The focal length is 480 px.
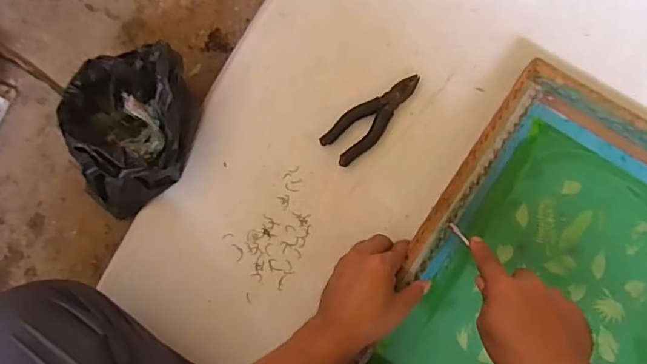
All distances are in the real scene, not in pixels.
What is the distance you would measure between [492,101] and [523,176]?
0.335 feet

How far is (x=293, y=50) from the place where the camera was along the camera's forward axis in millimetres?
624

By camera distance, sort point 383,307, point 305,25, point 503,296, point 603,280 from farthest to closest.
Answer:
1. point 305,25
2. point 603,280
3. point 383,307
4. point 503,296

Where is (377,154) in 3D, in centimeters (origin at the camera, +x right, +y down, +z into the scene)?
(6.8, -3.4, 60.0)

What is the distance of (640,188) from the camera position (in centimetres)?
57.3

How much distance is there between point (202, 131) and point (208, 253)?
15.4 cm

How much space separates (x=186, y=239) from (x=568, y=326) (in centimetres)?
41.8

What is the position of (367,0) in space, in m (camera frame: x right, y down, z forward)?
(0.057, -0.235, 0.625)

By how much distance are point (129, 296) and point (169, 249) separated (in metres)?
0.072

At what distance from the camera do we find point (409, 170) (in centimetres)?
59.7

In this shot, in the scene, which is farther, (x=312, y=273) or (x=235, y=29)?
(x=235, y=29)

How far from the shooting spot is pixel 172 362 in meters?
0.484

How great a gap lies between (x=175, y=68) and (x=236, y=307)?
11.26 inches

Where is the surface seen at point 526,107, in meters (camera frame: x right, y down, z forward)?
(0.239, -0.088, 0.566)

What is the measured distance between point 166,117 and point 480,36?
402mm

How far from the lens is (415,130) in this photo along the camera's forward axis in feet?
1.982

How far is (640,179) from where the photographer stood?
57.5 centimetres

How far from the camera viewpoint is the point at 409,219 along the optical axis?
0.588m

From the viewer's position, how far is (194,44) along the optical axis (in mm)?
666

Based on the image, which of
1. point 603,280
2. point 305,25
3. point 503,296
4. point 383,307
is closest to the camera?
point 503,296

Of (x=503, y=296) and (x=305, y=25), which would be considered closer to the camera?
(x=503, y=296)

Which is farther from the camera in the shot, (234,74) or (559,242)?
(234,74)

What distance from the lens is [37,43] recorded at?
0.668 m
